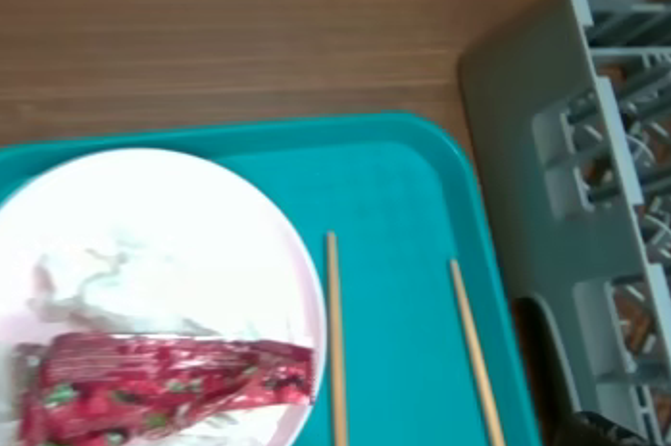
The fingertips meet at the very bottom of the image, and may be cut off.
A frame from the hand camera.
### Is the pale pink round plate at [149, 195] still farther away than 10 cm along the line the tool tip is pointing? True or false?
True

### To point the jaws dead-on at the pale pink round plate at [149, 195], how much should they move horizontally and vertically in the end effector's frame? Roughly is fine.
Aligning the claw with the pale pink round plate at [149, 195] in the gripper's own frame takes 6 cm left and 7 cm down.

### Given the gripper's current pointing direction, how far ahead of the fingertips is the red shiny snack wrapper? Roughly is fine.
For the fingertips to be even with the red shiny snack wrapper, the arm must advance 14 cm.

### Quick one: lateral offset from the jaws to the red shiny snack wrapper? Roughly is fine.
Centering the tool tip on the red shiny snack wrapper calls for a sideways translation of 6 cm left.

